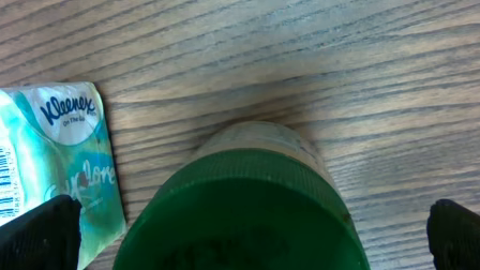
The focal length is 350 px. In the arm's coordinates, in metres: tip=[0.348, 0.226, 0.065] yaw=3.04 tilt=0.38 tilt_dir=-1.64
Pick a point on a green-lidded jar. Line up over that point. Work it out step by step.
Green-lidded jar: at (242, 222)
Where the gripper would land: (261, 216)
Gap right in the image ≈ -0.005 m
Gap up in the image ≈ 0.006 m
Image right, in the arm's axes = (cos(yaw), sin(yaw)) = (cos(3.04), sin(3.04)) = (-0.995, 0.101)
Image up, in the arm's axes = (-sin(yaw), cos(yaw)) = (-0.101, -0.995)
Move = gap right × image right + gap up × image up = -0.005 × (-0.995, 0.101) + 0.006 × (-0.101, -0.995) = (0.004, -0.006) m
New position = tip + move = (0.348, 0.226) + (0.004, -0.006) = (0.352, 0.220) m
Length of the move = √(0.004² + (-0.006)²) = 0.007 m
Already lined up (within 0.02 m)? 0.007 < 0.02, so yes
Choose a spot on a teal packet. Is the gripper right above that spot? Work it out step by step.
Teal packet: at (33, 131)
Where the gripper would land: (261, 216)
Gap right in the image ≈ -0.083 m
Gap up in the image ≈ 0.018 m
Image right, in the arm's axes = (cos(yaw), sin(yaw)) = (cos(3.04), sin(3.04)) = (-0.995, 0.101)
Image up, in the arm's axes = (-sin(yaw), cos(yaw)) = (-0.101, -0.995)
Move = gap right × image right + gap up × image up = -0.083 × (-0.995, 0.101) + 0.018 × (-0.101, -0.995) = (0.081, -0.026) m
New position = tip + move = (0.348, 0.226) + (0.081, -0.026) = (0.429, 0.200) m
Length of the move = √(0.081² + (-0.026)²) = 0.085 m
Lined up (within 0.02 m)? 0.085 ≥ 0.02, so no
